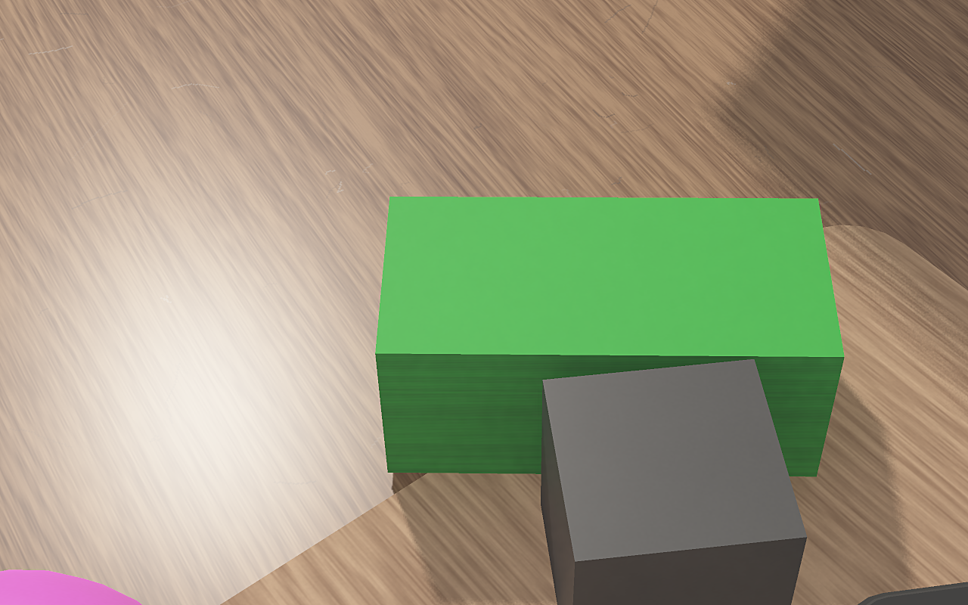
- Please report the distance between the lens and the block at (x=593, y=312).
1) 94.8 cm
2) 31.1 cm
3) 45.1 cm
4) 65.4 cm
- 2
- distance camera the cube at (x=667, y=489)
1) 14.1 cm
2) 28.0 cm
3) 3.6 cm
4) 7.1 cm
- 2
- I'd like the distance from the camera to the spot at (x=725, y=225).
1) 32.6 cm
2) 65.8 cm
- 1
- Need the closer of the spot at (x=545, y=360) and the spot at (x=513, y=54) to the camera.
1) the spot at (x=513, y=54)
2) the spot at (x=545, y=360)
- 2
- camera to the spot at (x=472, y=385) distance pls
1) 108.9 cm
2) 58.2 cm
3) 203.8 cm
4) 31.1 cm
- 4
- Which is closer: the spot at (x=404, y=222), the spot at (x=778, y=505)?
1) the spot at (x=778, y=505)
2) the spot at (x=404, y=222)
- 1
